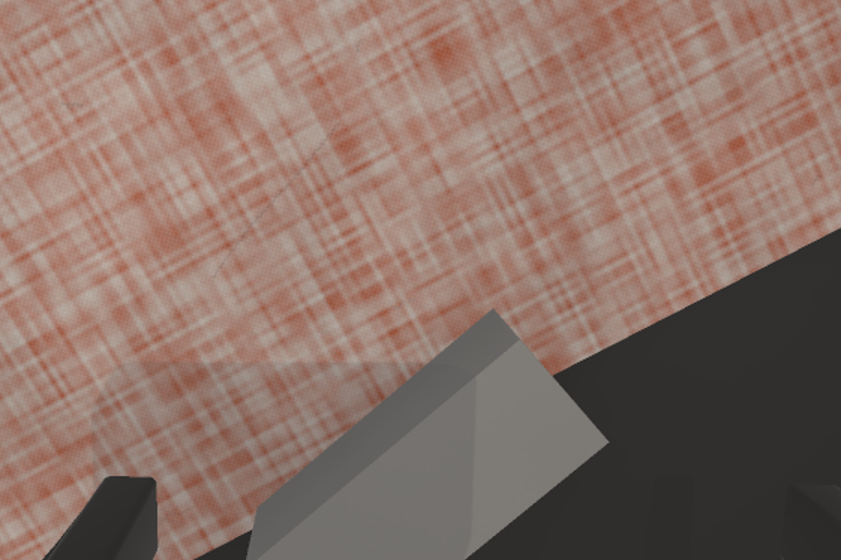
to reach the point at x=234, y=394 do the jaws go right? True or false?
=> false
If the jaws kept going straight ahead, would they pass within 40 millimetres of the point at x=508, y=355? True or false?
=> true
Does the TCP fall short of the point at x=234, y=394 after 60 millimetres along its heading? True or false?
=> false
